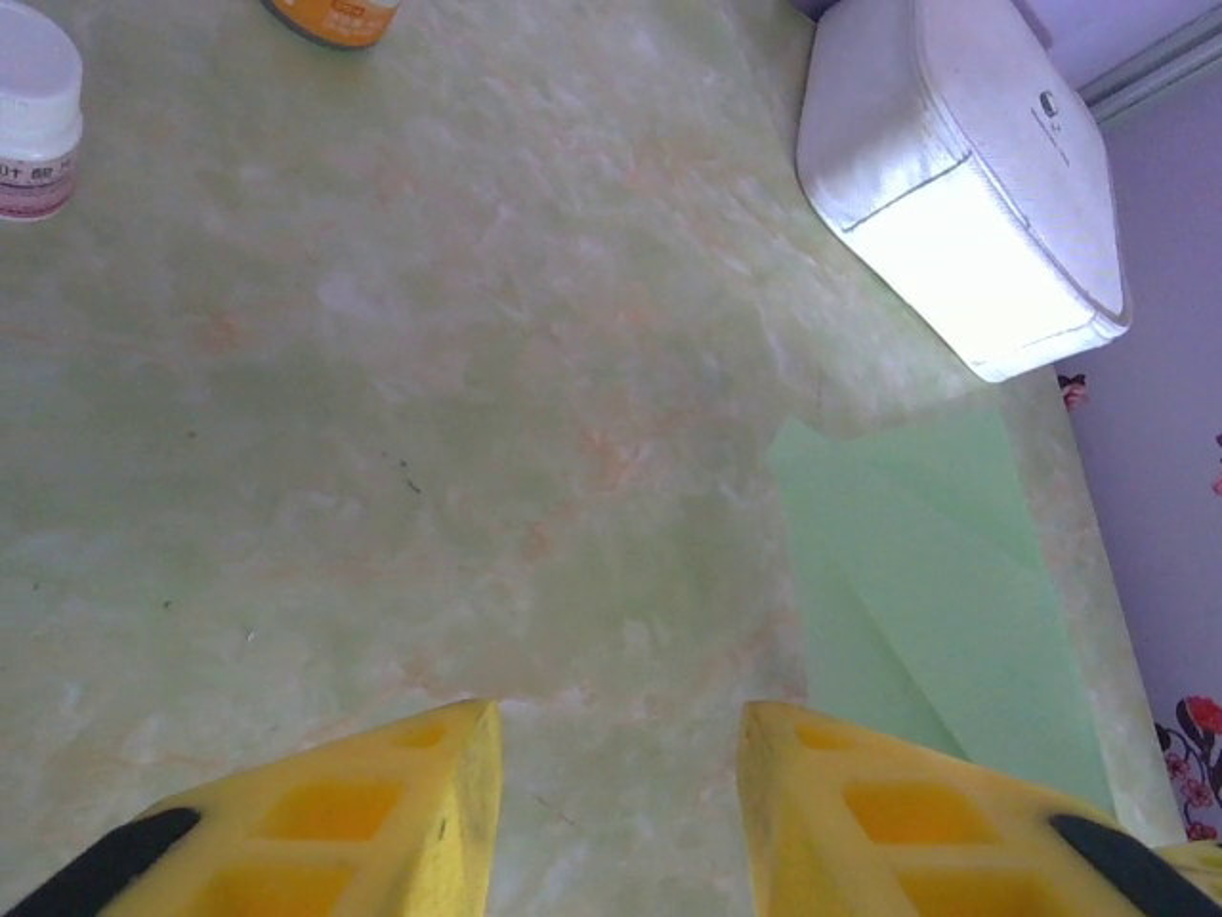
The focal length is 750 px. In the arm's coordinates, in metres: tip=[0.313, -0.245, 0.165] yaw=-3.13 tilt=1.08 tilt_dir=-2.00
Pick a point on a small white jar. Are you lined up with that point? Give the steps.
Small white jar: at (39, 111)
Spot straight below the gripper: (274, 735)
Offset right in the picture ≈ -0.090 m
Offset up in the picture ≈ 0.126 m
Picture right, in the arm's axes = (cos(yaw), sin(yaw)) = (cos(-3.13), sin(-3.13)) = (-1.000, -0.012)
Picture up, in the arm's axes = (-sin(yaw), cos(yaw)) = (0.012, -1.000)
Move = offset right * picture right + offset up * picture up = -0.090 * (-1.000, -0.012) + 0.126 * (0.012, -1.000) = (0.092, -0.125) m
Goal = tip + move = (0.313, -0.245) + (0.092, -0.125) = (0.405, -0.370) m
Length of the move = sqrt(0.092^2 + (-0.125)^2) = 0.155 m
Lined up (within 0.02 m)? 0.155 >= 0.02, so no
